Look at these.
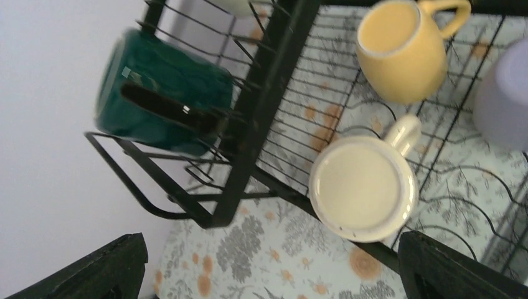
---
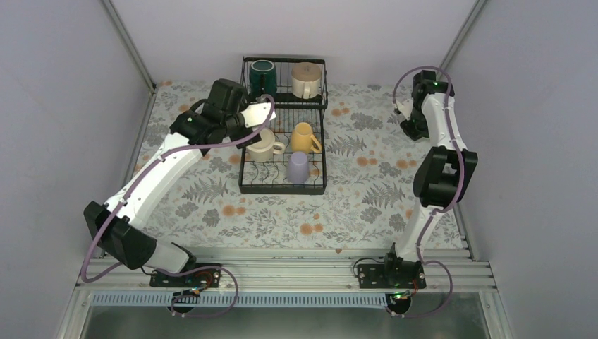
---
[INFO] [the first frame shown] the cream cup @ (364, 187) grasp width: 10.0 centimetres
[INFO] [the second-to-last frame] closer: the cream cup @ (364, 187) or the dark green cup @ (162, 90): the dark green cup
